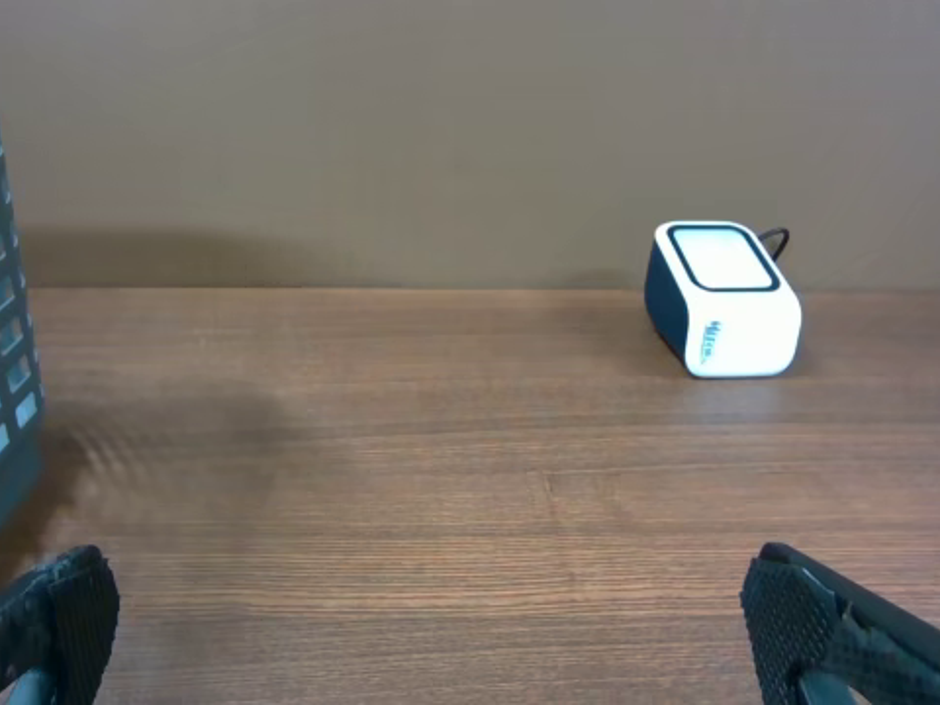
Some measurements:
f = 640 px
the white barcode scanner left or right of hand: right
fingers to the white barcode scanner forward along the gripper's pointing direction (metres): 0.365
